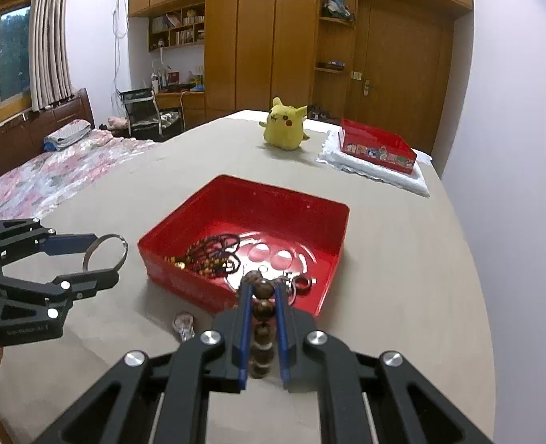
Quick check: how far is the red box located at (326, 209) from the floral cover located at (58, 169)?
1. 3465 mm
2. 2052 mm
2
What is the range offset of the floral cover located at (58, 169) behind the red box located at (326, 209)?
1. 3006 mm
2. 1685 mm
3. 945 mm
3
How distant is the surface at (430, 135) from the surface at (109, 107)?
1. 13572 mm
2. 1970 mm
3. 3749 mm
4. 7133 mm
3
